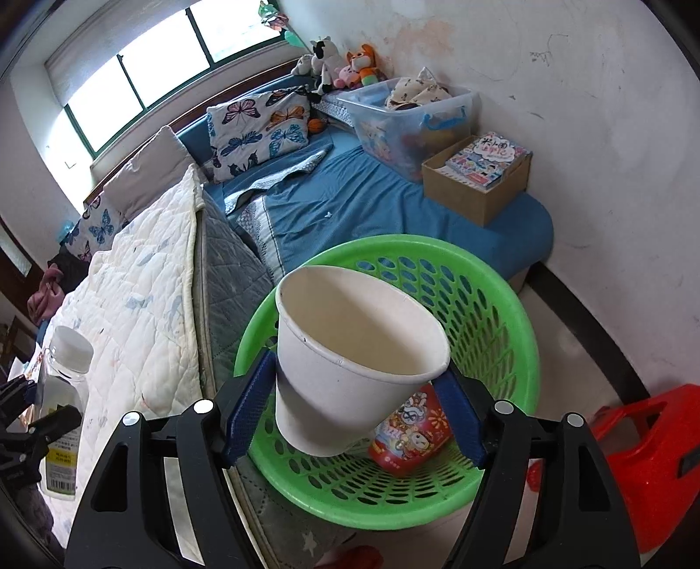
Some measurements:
**Camera-wise, the surface at column 197, row 257 or the red snack packet seen at column 409, row 431, which is closer?**
the red snack packet seen at column 409, row 431

**Camera-wise, the paper cup seen at column 350, row 372 or the green basket seen at column 521, row 333, which is closer?**
the paper cup

**Camera-wise, the surface at column 321, row 189 or the surface at column 534, row 184, which is closer?**
the surface at column 534, row 184

**Camera-wise, the surface at column 340, row 450 or the surface at column 143, row 284, which is closer?**
the surface at column 340, row 450

**For this image, determine the depth of the surface at column 312, row 123. (Unit: cm)**
127.4 centimetres

**What distance separates the surface at column 197, row 139 from the camera (cm)?**
122.3 centimetres

**distance the green basket seen at column 521, row 333 and the red snack packet seen at column 409, row 431
(Unit: cm)**
14.6 centimetres

